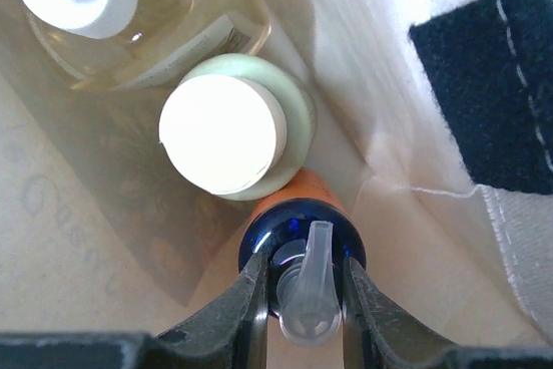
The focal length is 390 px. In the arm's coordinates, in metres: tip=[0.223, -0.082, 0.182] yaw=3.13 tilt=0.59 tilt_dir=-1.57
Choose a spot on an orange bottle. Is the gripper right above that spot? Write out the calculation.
Orange bottle: pixel (303, 205)
Going straight down, the gripper lands at: (316, 264)
Error right in the picture ≈ -0.005 m
Error up in the picture ≈ 0.020 m
Picture right, in the arm's axes = (cos(yaw), sin(yaw)) = (cos(3.13), sin(3.13)) = (-1.000, 0.012)
Picture up, in the arm's axes = (-sin(yaw), cos(yaw)) = (-0.012, -1.000)
Move = error right · picture right + error up · picture up = -0.005 · (-1.000, 0.012) + 0.020 · (-0.012, -1.000) = (0.005, -0.020) m
New position = tip + move = (0.223, -0.082) + (0.005, -0.020) = (0.228, -0.102) m
Length of the move = √(0.005² + (-0.020)²) = 0.021 m
Lined up (within 0.02 m)? 0.021 ≥ 0.02, so no
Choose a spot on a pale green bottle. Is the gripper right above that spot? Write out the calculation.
Pale green bottle: pixel (222, 132)
Going straight down, the gripper lands at: (316, 264)
Error right in the picture ≈ -0.037 m
Error up in the picture ≈ 0.049 m
Picture right, in the arm's axes = (cos(yaw), sin(yaw)) = (cos(3.13), sin(3.13)) = (-1.000, 0.012)
Picture up, in the arm's axes = (-sin(yaw), cos(yaw)) = (-0.012, -1.000)
Move = error right · picture right + error up · picture up = -0.037 · (-1.000, 0.012) + 0.049 · (-0.012, -1.000) = (0.036, -0.049) m
New position = tip + move = (0.223, -0.082) + (0.036, -0.049) = (0.259, -0.131) m
Length of the move = √(0.036² + (-0.049)²) = 0.061 m
Lined up (within 0.02 m)? 0.061 ≥ 0.02, so no
